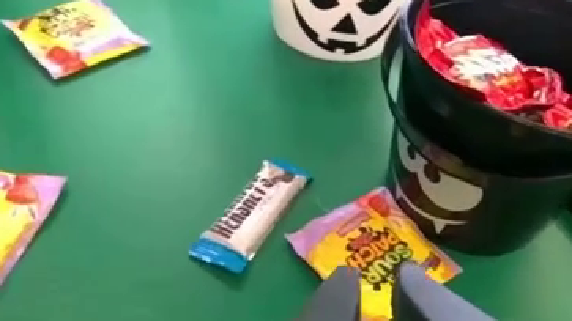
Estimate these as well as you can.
the yellow-and-pink packet at pixel <363, 249> distance to camera = 29.9 centimetres
